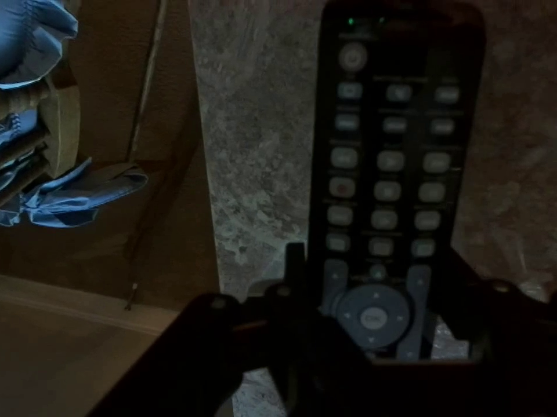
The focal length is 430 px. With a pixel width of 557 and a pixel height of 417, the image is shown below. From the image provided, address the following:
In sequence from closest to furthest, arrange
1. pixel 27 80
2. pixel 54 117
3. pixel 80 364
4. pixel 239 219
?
1. pixel 239 219
2. pixel 27 80
3. pixel 54 117
4. pixel 80 364

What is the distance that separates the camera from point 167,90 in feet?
2.848

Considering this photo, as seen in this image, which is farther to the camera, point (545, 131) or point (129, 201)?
point (129, 201)

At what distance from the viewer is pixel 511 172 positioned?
208 mm

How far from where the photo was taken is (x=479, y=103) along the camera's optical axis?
203 mm

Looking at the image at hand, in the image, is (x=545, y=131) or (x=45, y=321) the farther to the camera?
(x=45, y=321)

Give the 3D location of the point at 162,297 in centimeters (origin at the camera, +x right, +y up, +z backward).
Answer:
(-29.7, -23.1, -110.1)

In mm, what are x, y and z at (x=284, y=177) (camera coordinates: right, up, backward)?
(3, 18, -253)

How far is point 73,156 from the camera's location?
584 mm

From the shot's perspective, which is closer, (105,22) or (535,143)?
(535,143)

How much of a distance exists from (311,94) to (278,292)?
13.8 cm

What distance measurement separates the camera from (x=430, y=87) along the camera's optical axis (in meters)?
0.122

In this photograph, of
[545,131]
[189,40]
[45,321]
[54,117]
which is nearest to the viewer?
[545,131]

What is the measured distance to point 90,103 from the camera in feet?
3.114

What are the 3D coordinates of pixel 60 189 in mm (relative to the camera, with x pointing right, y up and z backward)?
(-304, 26, -604)

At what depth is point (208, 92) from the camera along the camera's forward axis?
0.822 ft

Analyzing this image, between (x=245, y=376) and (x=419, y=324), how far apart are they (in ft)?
0.705

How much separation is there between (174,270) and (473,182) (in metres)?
0.923

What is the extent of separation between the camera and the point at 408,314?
146mm

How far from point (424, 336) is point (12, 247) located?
137.0 centimetres

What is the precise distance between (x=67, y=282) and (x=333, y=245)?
1.252 metres

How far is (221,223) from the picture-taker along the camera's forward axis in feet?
0.926

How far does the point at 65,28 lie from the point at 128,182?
282 millimetres
